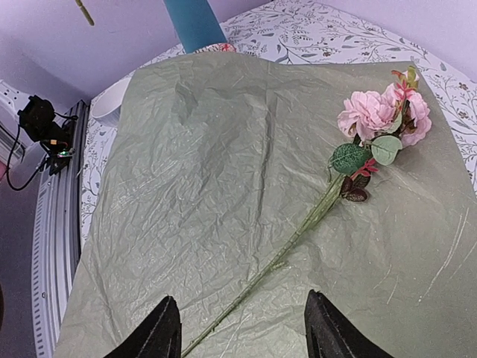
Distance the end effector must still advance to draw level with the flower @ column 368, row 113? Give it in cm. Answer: 18.1 cm.
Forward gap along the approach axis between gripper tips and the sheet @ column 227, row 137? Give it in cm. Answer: 26.4 cm.
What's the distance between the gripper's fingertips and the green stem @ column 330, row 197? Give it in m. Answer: 0.182 m.
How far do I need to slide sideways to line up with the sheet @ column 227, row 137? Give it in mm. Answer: 17 mm left.
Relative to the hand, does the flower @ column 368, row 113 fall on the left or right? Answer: Right.
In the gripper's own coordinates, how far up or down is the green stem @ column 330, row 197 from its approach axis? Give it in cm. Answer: 3.6 cm down.
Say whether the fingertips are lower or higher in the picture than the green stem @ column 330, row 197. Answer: Lower.
